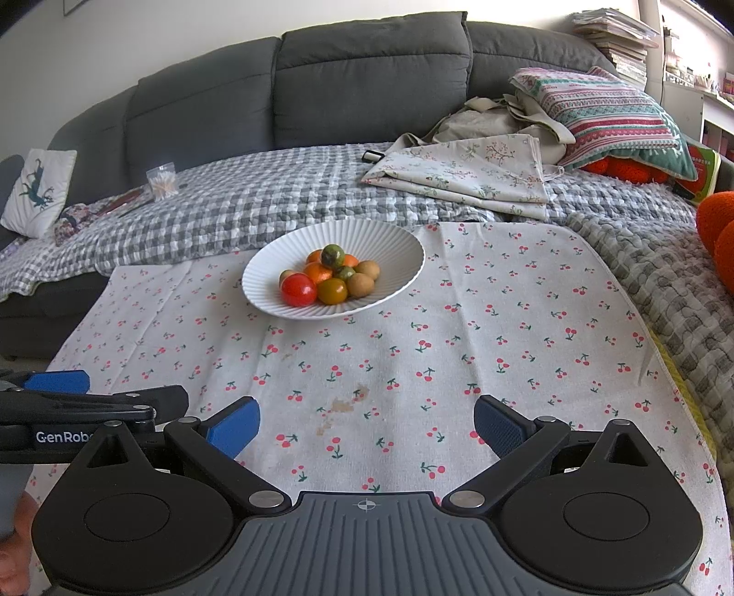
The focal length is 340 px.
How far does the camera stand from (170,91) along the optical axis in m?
0.833

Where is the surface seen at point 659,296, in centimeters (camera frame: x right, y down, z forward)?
(31.5, -2.2, 27.1)

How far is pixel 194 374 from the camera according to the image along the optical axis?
0.323m

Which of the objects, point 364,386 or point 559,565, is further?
point 364,386

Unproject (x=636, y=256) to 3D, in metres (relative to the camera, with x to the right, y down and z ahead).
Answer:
(0.326, -0.074, 0.317)

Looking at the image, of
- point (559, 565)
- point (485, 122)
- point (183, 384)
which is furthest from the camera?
point (485, 122)

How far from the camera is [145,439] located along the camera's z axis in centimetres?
7.6

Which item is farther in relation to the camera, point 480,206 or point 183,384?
point 480,206

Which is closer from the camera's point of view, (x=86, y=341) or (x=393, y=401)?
(x=393, y=401)

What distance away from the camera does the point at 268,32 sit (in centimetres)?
85.9

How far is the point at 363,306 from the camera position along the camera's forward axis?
1.078 feet

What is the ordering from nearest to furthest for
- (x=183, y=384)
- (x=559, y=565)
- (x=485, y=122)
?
(x=559, y=565)
(x=183, y=384)
(x=485, y=122)

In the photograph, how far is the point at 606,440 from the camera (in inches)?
2.66

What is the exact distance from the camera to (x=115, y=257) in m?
0.518

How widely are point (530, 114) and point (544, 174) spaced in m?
0.216

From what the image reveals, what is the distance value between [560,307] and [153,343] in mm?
481

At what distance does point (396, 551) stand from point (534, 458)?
0.135 feet

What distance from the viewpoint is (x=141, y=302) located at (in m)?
0.446

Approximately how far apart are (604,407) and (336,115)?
916 mm

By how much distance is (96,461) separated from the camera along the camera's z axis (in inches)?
2.37

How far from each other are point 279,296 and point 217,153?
789 millimetres

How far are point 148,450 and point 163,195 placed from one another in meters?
0.766

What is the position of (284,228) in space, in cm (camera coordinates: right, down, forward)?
(-12.7, -13.4, 49.7)
